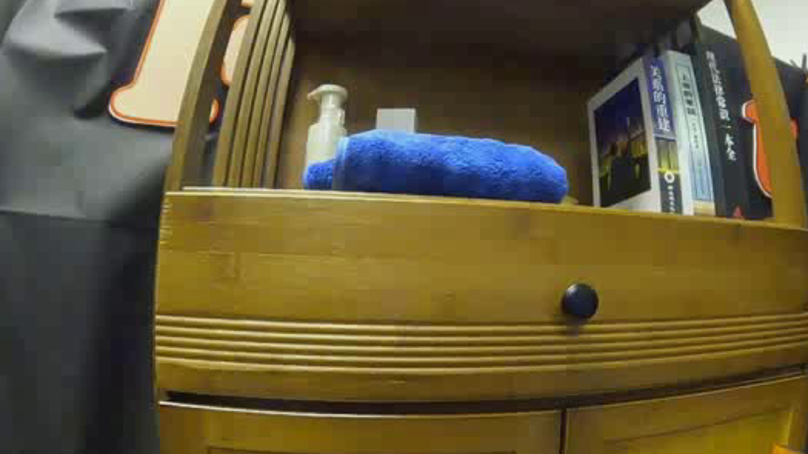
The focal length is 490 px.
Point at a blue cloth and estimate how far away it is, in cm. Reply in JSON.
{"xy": [390, 162], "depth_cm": 34.1}
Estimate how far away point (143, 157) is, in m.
0.59
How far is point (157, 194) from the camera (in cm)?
59.7
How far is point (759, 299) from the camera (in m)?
0.35
